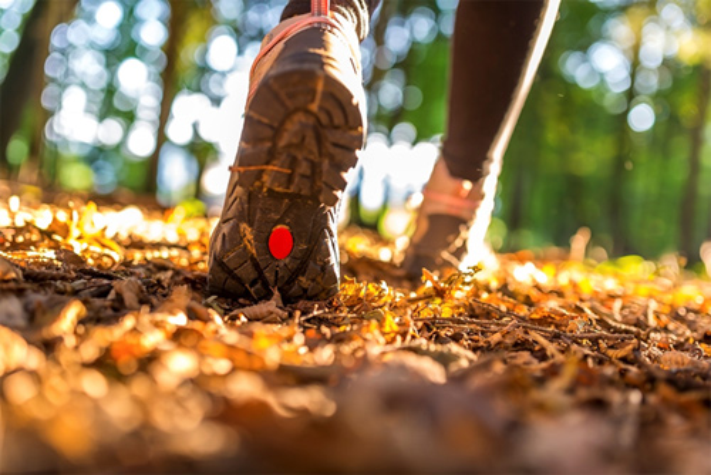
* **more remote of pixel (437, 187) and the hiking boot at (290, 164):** Pixel (437, 187)
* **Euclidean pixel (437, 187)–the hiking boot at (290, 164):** 369 millimetres
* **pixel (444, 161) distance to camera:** 1169 millimetres
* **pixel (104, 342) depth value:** 661 millimetres
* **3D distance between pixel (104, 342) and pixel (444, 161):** 592 millimetres
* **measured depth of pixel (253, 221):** 875 millimetres
